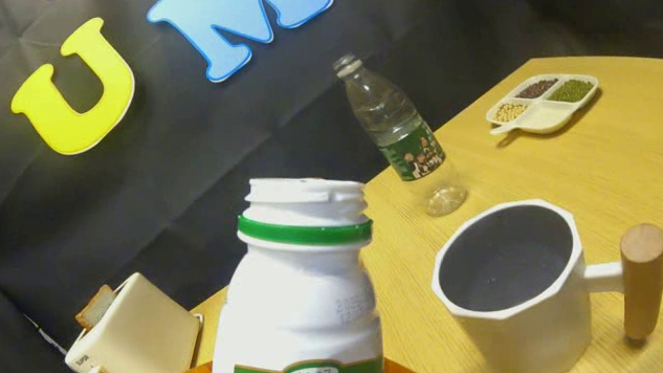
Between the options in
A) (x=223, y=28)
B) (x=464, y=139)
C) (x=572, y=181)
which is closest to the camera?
(x=572, y=181)

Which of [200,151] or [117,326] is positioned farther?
[200,151]

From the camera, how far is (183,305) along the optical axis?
69.9 centimetres

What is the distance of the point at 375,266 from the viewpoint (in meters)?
0.38

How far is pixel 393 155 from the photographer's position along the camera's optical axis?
0.37 m

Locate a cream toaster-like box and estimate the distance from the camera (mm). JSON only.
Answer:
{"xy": [137, 337], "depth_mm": 351}

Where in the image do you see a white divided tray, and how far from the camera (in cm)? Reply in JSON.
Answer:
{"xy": [543, 103], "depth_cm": 44.9}

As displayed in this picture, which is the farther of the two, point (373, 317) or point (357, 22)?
point (357, 22)

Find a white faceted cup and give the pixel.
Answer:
[511,292]

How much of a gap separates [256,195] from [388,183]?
49.8 centimetres

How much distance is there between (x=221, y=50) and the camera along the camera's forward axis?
0.63m

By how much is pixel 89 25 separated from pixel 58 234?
0.57 meters

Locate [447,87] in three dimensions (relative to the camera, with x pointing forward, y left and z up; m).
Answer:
(0.718, -0.263, 0.259)

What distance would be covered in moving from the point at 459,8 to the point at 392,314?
79.1 centimetres

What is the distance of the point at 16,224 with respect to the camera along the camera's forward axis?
0.58 meters

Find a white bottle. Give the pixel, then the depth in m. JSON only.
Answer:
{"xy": [300, 324], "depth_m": 0.083}

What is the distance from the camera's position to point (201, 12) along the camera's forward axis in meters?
0.61

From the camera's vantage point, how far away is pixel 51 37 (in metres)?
0.54

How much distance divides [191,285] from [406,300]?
56.7 centimetres

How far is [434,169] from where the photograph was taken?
0.38 meters

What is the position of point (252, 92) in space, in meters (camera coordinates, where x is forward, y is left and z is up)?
(0.654, 0.152, 0.218)

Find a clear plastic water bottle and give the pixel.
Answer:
[402, 136]
